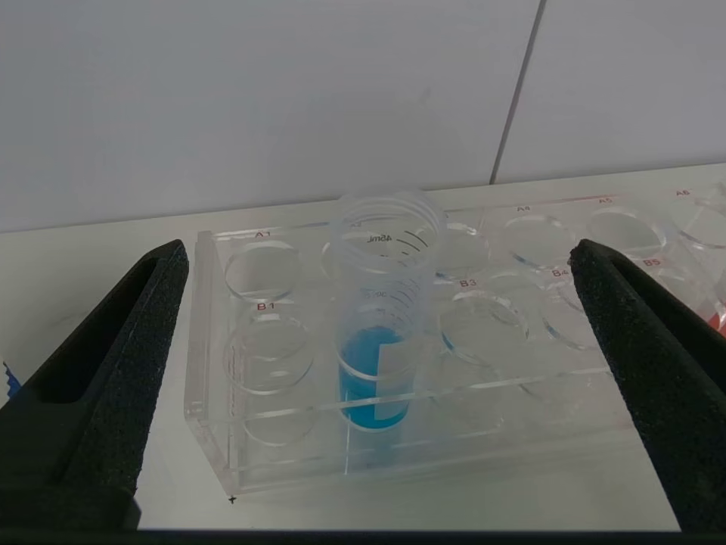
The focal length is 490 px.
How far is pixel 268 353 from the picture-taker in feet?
0.551

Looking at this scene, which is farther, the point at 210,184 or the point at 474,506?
the point at 210,184

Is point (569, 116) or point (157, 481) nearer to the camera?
point (157, 481)

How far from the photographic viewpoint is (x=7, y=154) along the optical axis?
0.845ft

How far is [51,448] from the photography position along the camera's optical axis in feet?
0.202

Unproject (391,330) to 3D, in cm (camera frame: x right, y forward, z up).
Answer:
(0.9, 15.7, -1.9)

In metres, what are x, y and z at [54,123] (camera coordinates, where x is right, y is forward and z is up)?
(-0.165, 0.250, 0.080)

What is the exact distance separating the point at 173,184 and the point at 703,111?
34.6 centimetres

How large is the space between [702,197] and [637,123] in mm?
126

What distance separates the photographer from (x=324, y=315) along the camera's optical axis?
7.01 inches

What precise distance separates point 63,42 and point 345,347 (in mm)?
199

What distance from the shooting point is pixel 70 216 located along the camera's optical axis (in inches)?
11.68

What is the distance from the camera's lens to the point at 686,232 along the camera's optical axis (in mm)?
211

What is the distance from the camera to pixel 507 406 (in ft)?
0.809

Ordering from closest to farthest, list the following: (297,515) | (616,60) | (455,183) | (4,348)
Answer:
(297,515) < (4,348) < (616,60) < (455,183)

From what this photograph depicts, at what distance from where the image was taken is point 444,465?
0.229 metres

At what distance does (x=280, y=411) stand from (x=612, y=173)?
1.017 ft

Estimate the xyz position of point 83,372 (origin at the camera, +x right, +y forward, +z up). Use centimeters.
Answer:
(-4.6, 7.8, -1.6)

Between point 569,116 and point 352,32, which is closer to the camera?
point 352,32

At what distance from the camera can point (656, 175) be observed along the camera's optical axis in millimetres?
356

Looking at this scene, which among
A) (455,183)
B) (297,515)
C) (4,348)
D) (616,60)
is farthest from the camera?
(455,183)

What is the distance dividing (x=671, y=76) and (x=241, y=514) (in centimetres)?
34.2

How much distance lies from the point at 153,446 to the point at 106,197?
15.5 cm
